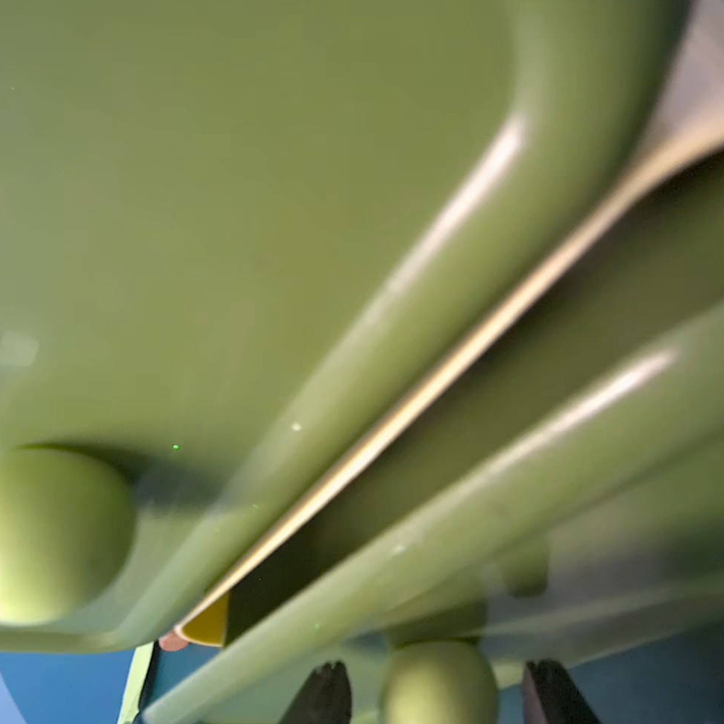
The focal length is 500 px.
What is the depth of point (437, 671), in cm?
8.7
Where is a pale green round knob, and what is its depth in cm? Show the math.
Position in the image: (31, 542)
Endpoints: (22, 625), (43, 448)
Apparent size = sqrt((43 - 22)**2 + (625 - 448)**2) = 178 px
Physical size ~ 2.2 cm
Distance = focal length * physical size / apparent size = 500 * 2.2 / 178 = 6.2 cm
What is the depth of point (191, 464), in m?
0.078
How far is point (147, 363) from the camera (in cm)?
5.9
